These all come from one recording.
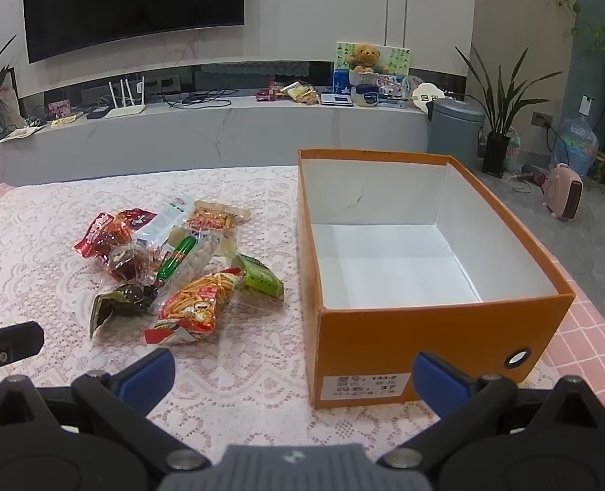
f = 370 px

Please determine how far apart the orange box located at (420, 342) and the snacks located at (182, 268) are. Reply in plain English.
That's roughly 27.2cm.
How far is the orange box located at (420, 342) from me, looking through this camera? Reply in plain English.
Close to 24.4cm.
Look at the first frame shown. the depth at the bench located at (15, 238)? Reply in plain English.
49.1cm, roughly.
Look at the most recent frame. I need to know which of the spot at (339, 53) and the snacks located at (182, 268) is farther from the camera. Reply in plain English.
The spot at (339, 53), by depth.
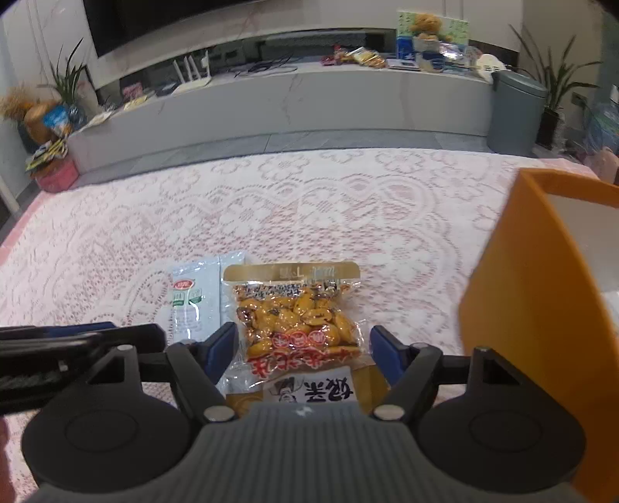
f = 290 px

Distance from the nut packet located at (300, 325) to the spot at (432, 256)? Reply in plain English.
Somewhere around 13.5cm.
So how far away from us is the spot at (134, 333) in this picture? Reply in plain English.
About 11.8cm from the camera.
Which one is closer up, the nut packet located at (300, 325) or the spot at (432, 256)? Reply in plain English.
The nut packet located at (300, 325) is the nearer one.
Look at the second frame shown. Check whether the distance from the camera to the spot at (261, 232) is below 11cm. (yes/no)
No.
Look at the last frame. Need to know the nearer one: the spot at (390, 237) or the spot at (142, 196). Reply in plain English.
It looks like the spot at (390, 237) is nearer.
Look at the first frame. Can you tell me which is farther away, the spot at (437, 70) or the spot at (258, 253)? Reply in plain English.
Looks like the spot at (437, 70).
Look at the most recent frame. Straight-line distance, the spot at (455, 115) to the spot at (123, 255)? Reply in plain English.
I'd say 139.7cm.
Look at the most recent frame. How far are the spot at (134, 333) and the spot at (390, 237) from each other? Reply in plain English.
Around 19.7cm, point to point.
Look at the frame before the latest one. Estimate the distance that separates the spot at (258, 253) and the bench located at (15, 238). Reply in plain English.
Estimated: 43.3cm.
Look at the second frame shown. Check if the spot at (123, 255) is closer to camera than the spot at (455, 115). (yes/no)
Yes.
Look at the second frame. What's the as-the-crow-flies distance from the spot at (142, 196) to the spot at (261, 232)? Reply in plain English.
approx 19.7cm
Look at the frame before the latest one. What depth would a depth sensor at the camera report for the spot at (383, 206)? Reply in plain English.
Maybe 50.7cm.
